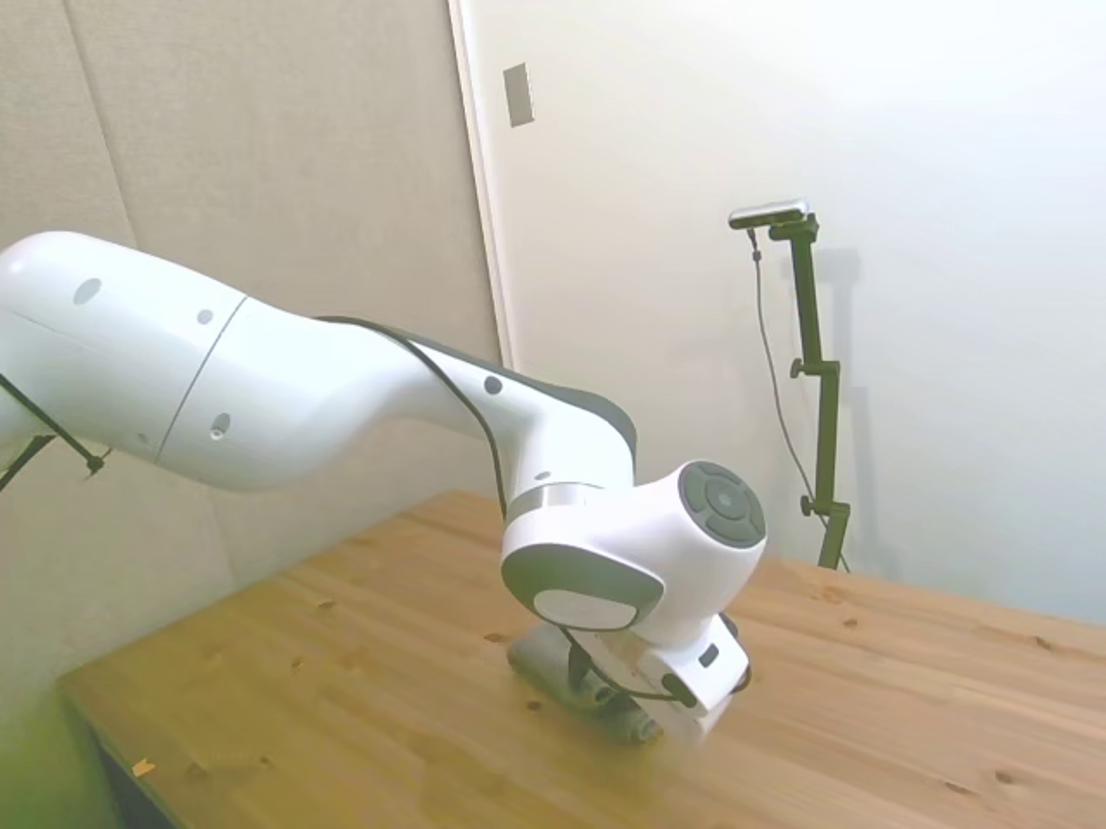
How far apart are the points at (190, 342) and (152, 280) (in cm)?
3.9
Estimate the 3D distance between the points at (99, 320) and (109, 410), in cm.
4.4
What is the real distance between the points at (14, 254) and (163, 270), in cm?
6.2
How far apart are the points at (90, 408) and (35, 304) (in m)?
0.05
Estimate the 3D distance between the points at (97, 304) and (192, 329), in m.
0.04
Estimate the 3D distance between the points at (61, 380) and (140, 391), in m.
0.04
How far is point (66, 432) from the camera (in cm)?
35.2
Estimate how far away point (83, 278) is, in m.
0.33
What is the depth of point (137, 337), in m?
0.33
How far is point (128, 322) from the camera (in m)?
0.33
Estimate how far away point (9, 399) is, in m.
0.32
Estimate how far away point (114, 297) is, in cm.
33.3
